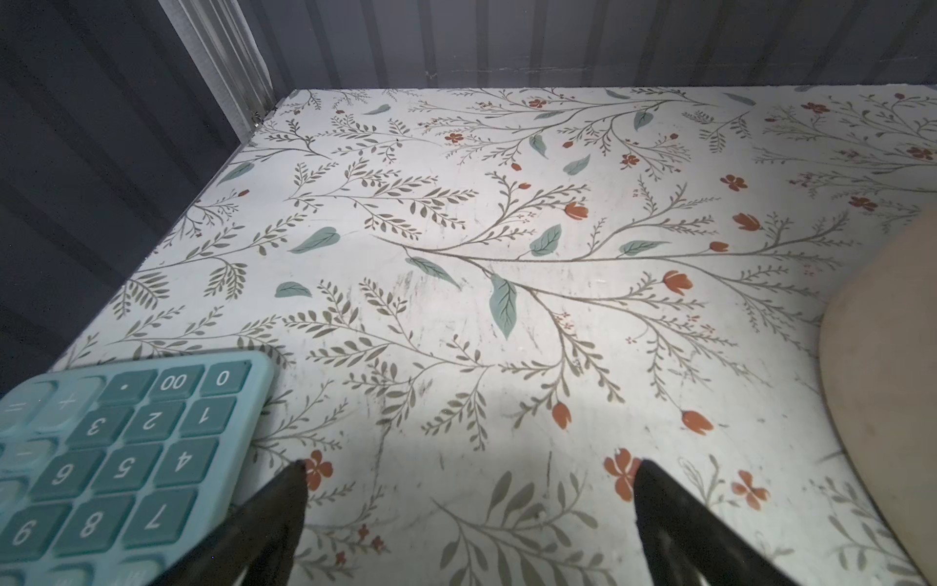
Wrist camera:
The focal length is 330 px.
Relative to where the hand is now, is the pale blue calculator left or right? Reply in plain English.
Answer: The answer is left.
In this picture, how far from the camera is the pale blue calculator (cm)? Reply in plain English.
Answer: I'd estimate 12.9 cm.
